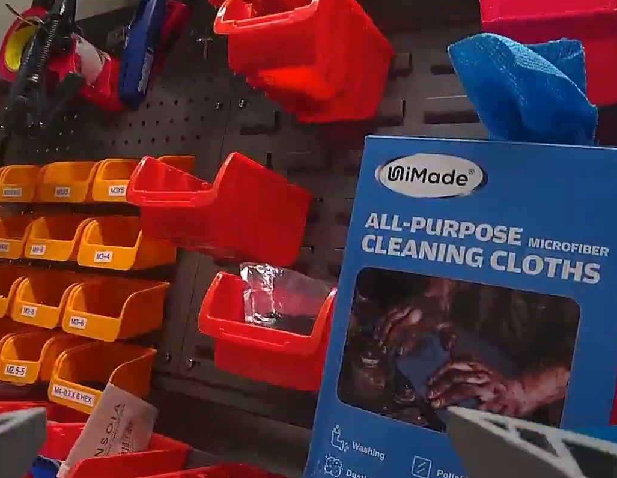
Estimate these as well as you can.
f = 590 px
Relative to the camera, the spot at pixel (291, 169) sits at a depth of 24.5 in.
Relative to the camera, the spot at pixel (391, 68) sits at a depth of 23.4 in.
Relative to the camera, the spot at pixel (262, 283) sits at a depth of 17.9 in.
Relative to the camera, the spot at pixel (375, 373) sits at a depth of 11.9 in.
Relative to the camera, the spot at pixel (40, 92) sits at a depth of 26.8 in.
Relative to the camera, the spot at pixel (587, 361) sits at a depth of 10.3 in.
